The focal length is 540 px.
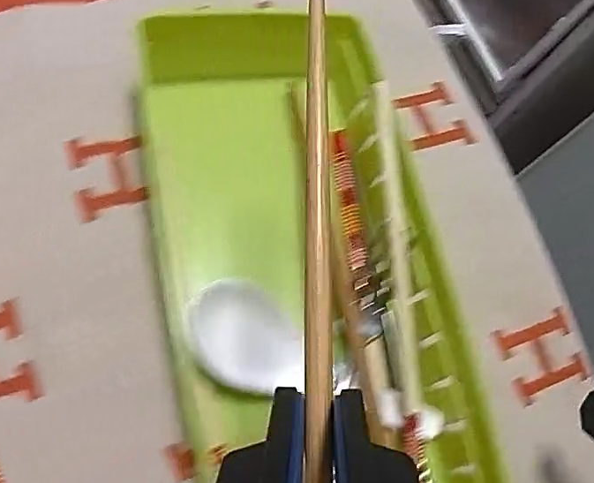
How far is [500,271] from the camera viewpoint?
28.6 centimetres

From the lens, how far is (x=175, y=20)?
243mm

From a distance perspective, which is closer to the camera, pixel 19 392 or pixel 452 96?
pixel 19 392

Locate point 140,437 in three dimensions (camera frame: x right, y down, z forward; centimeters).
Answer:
(-6.6, 8.2, 21.3)

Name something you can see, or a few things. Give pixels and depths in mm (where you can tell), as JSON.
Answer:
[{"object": "green tray", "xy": [238, 169], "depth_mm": 267}, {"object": "white ceramic spoon", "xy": [243, 342], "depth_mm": 221}, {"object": "long wooden chopstick", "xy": [318, 231]}]

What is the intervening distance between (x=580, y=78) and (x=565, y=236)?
0.686 feet

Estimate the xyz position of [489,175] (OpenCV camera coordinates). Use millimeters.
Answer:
(112, -39, 304)

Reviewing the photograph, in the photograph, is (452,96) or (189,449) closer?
(189,449)

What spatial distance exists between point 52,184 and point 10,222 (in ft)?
0.090

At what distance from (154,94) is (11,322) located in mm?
135

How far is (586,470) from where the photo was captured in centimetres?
25.3

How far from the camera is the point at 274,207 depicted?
26.4 centimetres

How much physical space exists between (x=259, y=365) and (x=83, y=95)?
164mm

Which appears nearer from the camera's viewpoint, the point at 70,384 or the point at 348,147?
the point at 70,384

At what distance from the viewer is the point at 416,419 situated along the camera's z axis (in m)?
0.231

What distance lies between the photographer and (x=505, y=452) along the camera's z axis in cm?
24.9

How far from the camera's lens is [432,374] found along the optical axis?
234 millimetres

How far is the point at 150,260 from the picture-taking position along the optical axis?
24.2cm
